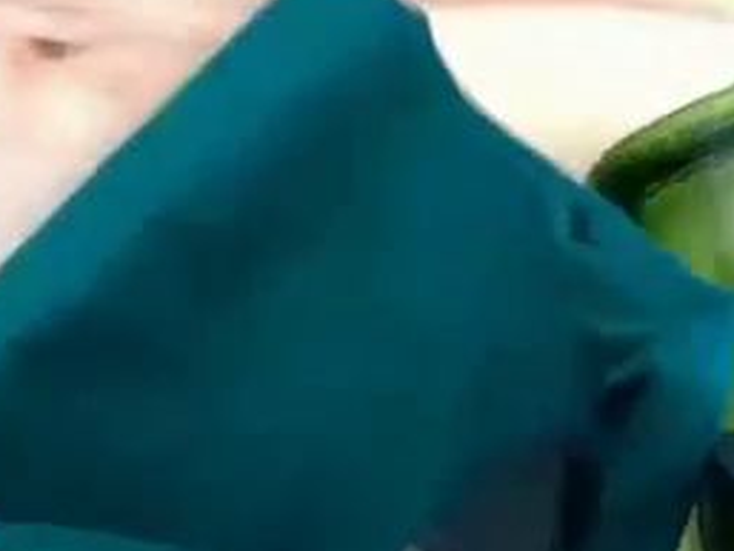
The distance from the camera to the spot at (321,18) comes out to sixteen centimetres.
The distance from the camera to the spot at (49,341) comes out to fourteen centimetres.
The distance from the camera to the spot at (232,206) comes out to fifteen centimetres.
The distance from the camera to the spot at (109,189) comes out to fifteen centimetres.
The distance from the camera to the spot at (404,278) comes out to sixteen centimetres.
The distance from the camera to the spot at (189,469) comes out to fifteen centimetres.
From the spot at (49,341) to the spot at (321,18) it is seven centimetres.
Straight-line distance, the spot at (189,469) to the spot at (109,189): four centimetres.
